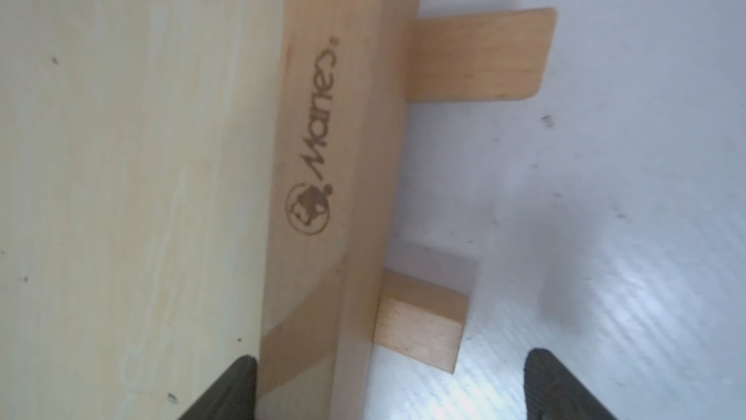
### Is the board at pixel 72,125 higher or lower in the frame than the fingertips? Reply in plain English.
In the frame, the board at pixel 72,125 appears higher than the fingertips.

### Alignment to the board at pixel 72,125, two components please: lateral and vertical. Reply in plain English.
In the plane perpendicular to the gripper's axis, the tool must move to align with the board at pixel 72,125 by 14.0 centimeters left and 3.7 centimeters up.

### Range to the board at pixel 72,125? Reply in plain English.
Looking through the camera, the board at pixel 72,125 is about 15.8 centimeters away.

